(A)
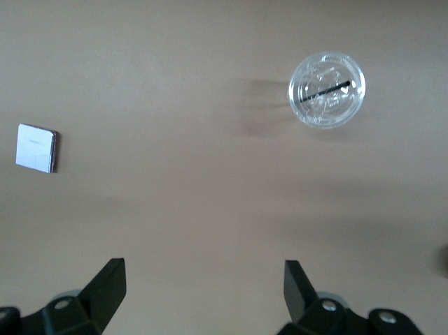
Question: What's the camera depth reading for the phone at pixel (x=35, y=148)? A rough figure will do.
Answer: 21 inches.

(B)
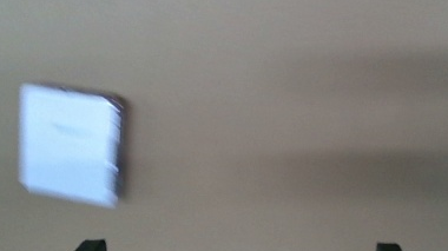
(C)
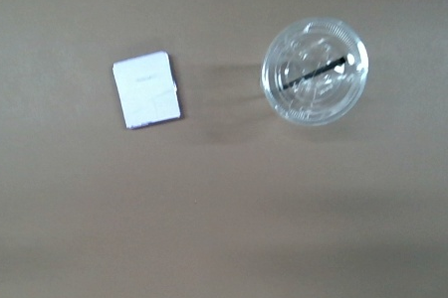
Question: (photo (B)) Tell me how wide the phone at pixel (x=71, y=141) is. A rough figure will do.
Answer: 3 inches.

